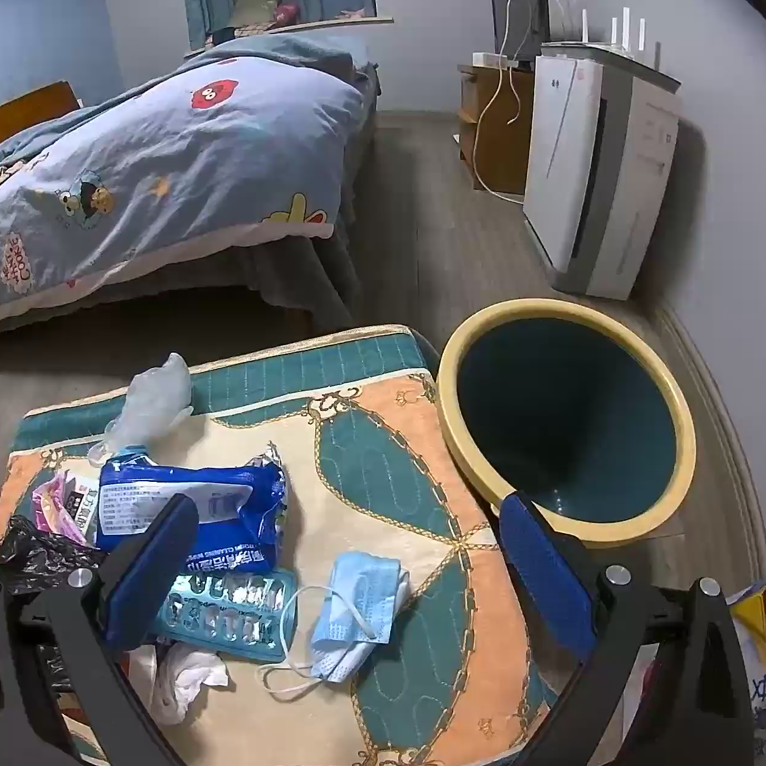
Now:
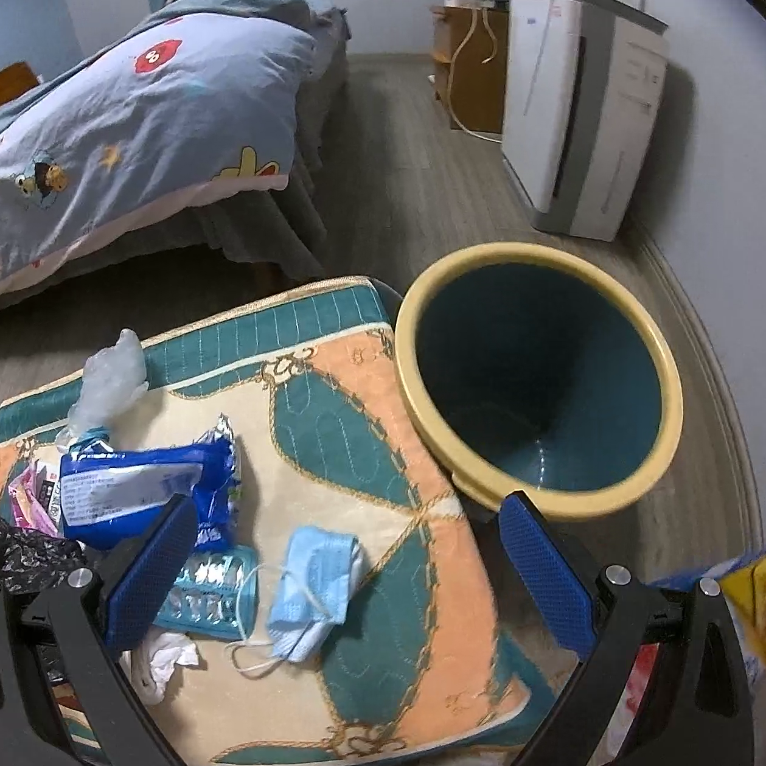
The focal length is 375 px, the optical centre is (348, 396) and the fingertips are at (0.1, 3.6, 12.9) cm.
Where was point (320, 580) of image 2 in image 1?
[366, 601]
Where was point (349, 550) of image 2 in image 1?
[396, 573]
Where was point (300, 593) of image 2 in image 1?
[346, 613]
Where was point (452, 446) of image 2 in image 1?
[489, 477]
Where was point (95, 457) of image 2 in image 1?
[141, 469]
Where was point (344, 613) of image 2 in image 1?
[388, 634]
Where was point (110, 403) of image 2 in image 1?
[152, 423]
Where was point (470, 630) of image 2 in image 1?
[504, 653]
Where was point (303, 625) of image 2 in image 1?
[346, 645]
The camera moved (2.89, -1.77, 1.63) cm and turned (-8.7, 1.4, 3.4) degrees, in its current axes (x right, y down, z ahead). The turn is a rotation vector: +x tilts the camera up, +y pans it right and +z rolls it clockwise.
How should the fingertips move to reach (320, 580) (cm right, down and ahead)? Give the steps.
Same point in image 1: (366, 601)
Lens distortion: too large to triangulate
Estimated depth ≈ 20.3 cm
Right of the camera ≈ -1.6 cm
Down from the camera ≈ 11.0 cm
From the fingertips = (right, down, depth) - fingertips = (-1.6, 11.0, 20.3) - (0.1, 3.6, 12.9) = (-1.7, 7.4, 7.4) cm
Would the fingertips close on that exact spot? no
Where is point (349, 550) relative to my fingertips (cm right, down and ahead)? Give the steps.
Same point in image 1: (396, 573)
Lens distortion: too large to triangulate
Estimated depth ≈ 20.7 cm
Right of the camera ≈ 0.1 cm
Down from the camera ≈ 9.1 cm
From the fingertips = (right, down, depth) - fingertips = (0.1, 9.1, 20.7) - (0.1, 3.6, 12.9) = (0.0, 5.5, 7.8) cm
Would the fingertips close on that exact spot? no
